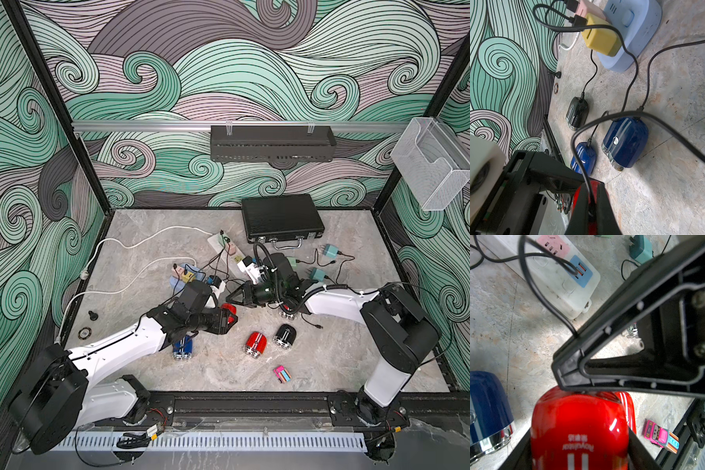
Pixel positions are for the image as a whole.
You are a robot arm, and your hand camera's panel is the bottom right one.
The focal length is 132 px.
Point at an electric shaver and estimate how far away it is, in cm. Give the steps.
Position in the image: (579, 428)
Edges: (530, 428), (628, 428)
Size in the image = 628 − 530 = 98 px
Actual size ≈ 5.6 cm
Depth = focal length × actual size / size in the image = 132 × 5.6 / 98 = 7.5 cm
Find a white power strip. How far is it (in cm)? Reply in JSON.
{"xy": [567, 296], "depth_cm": 16.7}
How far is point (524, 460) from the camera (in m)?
0.074
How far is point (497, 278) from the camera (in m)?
0.158
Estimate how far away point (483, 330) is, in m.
0.144
